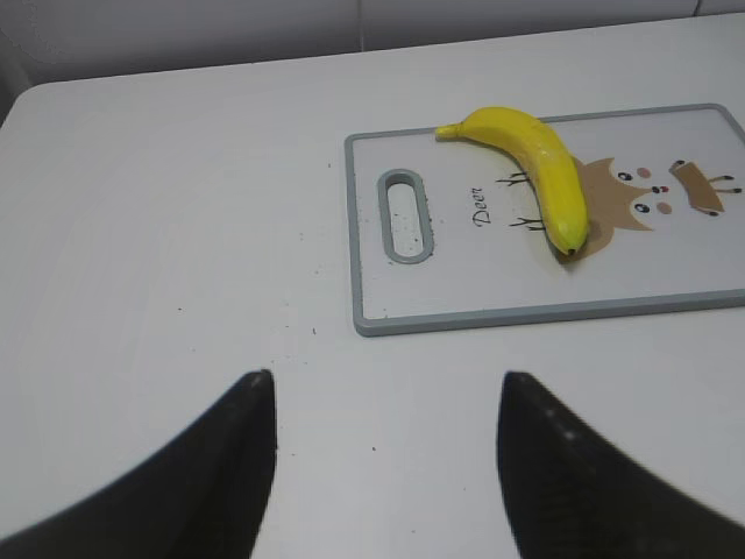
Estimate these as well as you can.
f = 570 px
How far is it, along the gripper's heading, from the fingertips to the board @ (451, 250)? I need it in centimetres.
32.0
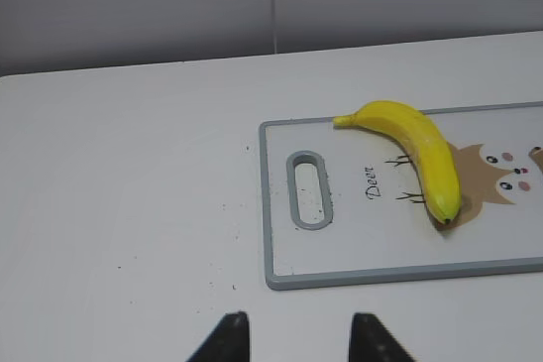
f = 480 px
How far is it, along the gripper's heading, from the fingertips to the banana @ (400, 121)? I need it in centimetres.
40.4
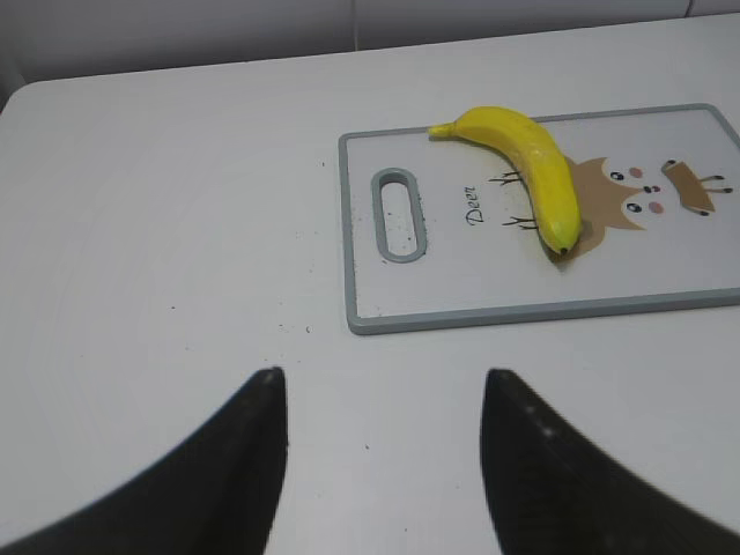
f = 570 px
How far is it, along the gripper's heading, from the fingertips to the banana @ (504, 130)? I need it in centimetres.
39.8
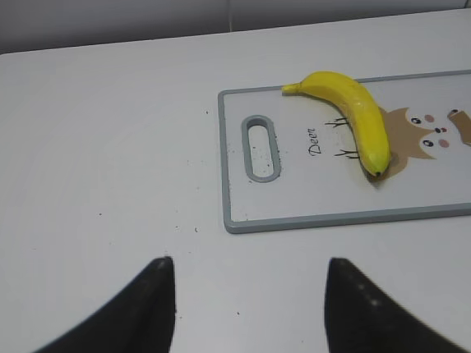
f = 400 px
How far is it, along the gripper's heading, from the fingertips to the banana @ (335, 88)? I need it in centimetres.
39.8
